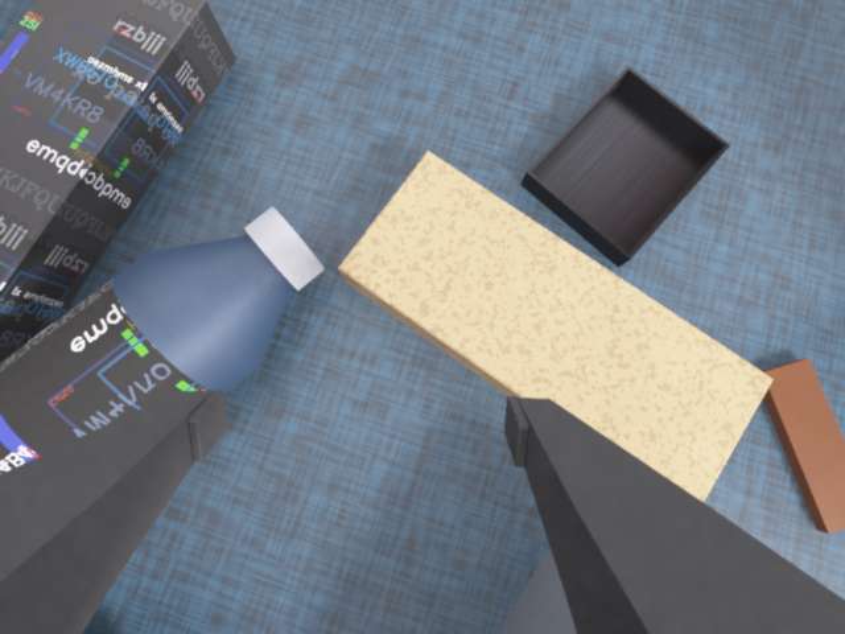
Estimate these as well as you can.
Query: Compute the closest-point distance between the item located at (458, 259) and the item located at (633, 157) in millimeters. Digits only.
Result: 14
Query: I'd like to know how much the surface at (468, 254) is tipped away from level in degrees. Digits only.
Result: 0
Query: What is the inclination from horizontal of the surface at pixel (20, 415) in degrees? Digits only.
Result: 3
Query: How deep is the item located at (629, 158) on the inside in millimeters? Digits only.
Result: 11
